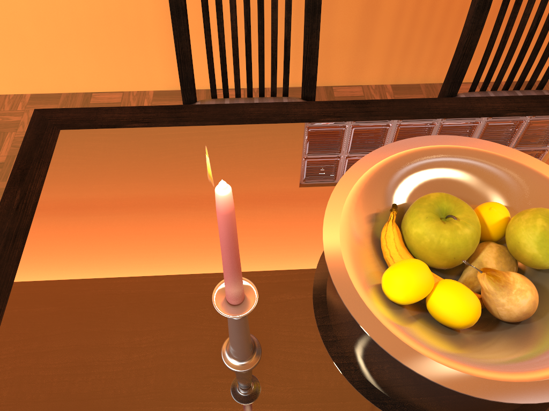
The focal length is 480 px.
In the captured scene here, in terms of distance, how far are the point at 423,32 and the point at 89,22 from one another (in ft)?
3.45

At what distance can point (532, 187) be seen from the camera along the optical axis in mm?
582

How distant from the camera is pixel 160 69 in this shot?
5.24 feet

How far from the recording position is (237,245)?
0.34m

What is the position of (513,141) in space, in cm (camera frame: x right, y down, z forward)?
(36, -10, 72)

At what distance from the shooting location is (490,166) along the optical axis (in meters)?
0.60

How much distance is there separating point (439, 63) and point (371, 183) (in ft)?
4.10

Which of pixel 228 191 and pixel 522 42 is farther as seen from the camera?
pixel 522 42

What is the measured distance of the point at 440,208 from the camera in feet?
1.75

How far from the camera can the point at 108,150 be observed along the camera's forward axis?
70cm

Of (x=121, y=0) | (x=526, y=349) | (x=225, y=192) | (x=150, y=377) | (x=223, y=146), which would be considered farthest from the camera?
(x=121, y=0)

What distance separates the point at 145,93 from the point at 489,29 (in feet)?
3.84

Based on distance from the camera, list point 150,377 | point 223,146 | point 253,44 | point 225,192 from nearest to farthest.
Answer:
point 225,192, point 150,377, point 223,146, point 253,44

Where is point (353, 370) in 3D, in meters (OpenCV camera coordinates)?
(0.08, 0.18, 0.51)

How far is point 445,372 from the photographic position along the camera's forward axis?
435mm

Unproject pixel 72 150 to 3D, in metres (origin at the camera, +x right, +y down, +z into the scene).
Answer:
(-0.30, -0.08, 0.70)

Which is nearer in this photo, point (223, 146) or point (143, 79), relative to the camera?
point (223, 146)

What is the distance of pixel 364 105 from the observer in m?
0.77

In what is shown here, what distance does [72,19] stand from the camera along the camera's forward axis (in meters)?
1.44

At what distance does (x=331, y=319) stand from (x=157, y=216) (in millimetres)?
261

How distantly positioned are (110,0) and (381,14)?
0.82 meters

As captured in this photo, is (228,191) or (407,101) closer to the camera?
(228,191)

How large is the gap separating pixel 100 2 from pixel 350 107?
39.4 inches
